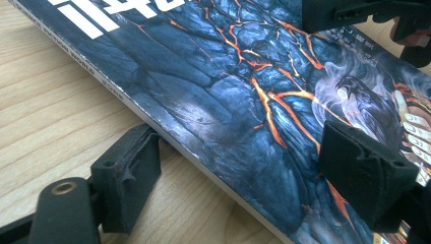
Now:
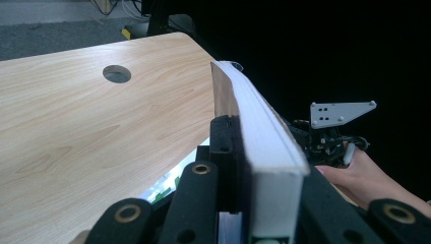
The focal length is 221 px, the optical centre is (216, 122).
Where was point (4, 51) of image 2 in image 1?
out of view
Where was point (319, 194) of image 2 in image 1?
on the gripper
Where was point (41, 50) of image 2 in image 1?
out of view
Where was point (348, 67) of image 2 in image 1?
out of view
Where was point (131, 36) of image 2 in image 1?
out of view
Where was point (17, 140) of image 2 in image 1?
out of view
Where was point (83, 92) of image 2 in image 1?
out of view
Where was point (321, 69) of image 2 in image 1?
out of view
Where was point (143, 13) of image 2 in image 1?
out of view
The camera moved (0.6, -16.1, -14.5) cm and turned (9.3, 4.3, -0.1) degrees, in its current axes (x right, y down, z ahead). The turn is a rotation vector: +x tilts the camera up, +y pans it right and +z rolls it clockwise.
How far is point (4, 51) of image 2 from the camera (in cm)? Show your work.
Same point in image 1: out of view, so can't triangulate
Estimated depth ≈ 103.2 cm
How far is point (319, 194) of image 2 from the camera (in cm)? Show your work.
Same point in image 1: it moves with the camera, so can't triangulate
Estimated depth ≈ 6.2 cm
